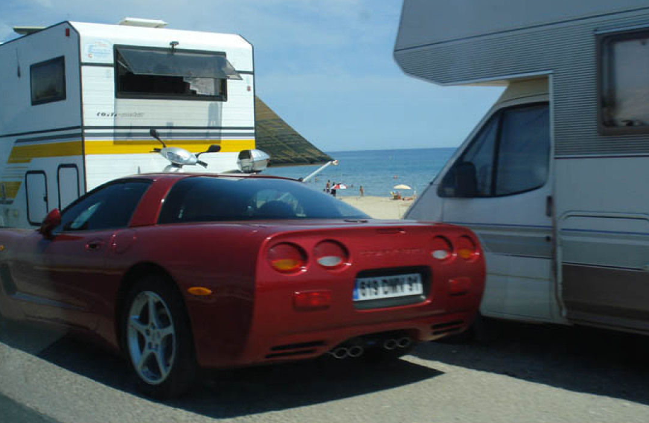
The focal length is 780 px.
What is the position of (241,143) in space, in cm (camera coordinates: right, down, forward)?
(-129, -104, 1210)

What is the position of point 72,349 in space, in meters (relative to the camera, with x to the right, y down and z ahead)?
(-1.93, 1.06, 6.00)

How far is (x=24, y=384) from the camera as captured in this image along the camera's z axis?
4983 mm

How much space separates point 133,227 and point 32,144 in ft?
23.9

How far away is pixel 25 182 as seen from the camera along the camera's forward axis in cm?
1192

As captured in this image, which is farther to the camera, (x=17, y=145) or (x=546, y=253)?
(x=17, y=145)

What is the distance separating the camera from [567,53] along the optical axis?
524 centimetres

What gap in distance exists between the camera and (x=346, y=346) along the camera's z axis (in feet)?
14.4

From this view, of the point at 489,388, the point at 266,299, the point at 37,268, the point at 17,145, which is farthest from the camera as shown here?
the point at 17,145

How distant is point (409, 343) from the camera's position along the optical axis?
4.92 m

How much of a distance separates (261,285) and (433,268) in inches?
45.8

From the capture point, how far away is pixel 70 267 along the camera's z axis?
539 cm

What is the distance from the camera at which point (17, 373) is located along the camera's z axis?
5277 millimetres

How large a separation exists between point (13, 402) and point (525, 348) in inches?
144

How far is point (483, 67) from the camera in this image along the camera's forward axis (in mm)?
5737

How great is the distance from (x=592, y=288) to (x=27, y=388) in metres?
3.65

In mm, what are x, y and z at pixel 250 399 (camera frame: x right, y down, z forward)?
(-438, 1116, 4639)

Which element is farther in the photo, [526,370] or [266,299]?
[526,370]

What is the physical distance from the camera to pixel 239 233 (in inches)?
167

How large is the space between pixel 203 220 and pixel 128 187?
0.95m

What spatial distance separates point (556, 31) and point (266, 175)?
2305 millimetres

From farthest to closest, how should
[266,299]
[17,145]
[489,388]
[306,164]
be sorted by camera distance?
[306,164] → [17,145] → [489,388] → [266,299]
